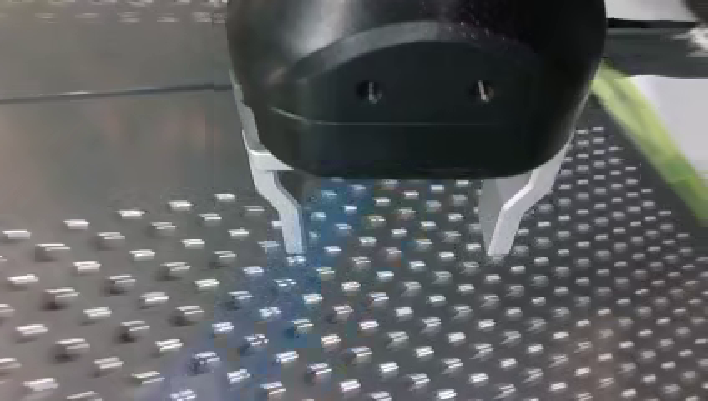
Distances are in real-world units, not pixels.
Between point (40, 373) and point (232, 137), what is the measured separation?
133 mm

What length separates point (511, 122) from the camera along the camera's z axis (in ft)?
0.29

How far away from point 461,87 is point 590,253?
0.26 meters

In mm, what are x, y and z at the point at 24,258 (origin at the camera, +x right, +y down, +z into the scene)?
(-123, 15, 187)

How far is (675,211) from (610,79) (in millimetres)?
131

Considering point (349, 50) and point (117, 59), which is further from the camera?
point (117, 59)

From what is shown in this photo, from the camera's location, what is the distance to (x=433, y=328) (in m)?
0.24

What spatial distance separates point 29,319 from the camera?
0.579 feet

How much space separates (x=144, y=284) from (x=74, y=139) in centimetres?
7.6

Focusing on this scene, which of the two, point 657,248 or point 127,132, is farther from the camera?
point 657,248

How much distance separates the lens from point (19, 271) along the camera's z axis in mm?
184

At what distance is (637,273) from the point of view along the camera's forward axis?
31.6 cm

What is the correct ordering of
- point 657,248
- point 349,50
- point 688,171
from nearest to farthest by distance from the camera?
point 349,50 < point 657,248 < point 688,171

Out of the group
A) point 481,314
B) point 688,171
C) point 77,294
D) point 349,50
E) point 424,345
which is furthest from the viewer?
point 688,171

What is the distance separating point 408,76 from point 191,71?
22.1 centimetres

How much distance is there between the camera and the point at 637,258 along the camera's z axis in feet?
1.06

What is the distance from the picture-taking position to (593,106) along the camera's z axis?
0.41m

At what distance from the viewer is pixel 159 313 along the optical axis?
19.4 cm

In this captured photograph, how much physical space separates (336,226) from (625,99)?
0.31 metres

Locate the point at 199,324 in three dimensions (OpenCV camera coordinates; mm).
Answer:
(-62, 42, 198)

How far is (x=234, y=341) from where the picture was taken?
19.9 centimetres

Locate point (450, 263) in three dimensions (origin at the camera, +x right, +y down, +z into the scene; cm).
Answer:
(4.7, 2.4, 26.3)

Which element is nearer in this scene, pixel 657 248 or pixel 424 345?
pixel 424 345
